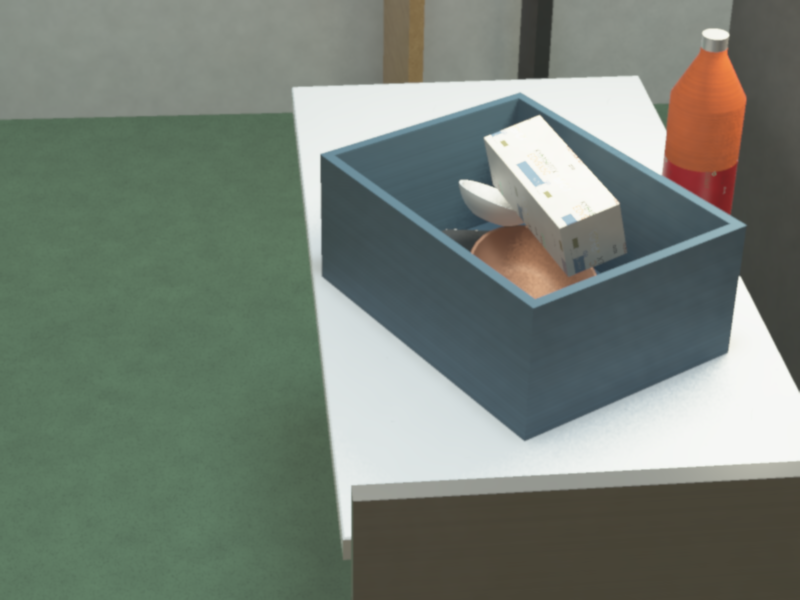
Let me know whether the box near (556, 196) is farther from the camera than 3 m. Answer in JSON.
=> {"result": false}
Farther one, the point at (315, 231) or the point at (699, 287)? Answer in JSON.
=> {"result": "point at (315, 231)"}
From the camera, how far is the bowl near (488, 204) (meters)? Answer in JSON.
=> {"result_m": 1.99}
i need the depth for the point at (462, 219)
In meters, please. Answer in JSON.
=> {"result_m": 2.18}
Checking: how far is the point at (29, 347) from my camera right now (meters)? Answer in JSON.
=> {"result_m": 3.44}
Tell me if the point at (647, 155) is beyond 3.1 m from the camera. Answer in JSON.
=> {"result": false}
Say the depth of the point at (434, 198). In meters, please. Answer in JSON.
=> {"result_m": 2.14}
